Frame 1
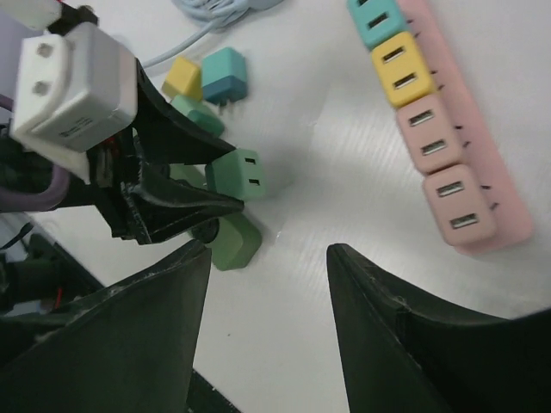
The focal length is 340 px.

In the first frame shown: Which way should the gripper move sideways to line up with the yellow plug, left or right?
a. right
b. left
a.
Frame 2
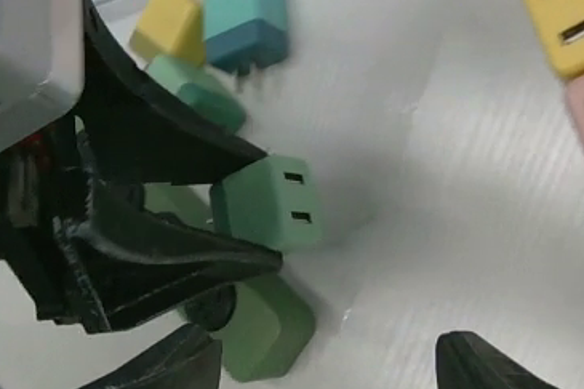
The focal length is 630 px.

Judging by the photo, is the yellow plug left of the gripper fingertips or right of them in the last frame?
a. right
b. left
a.
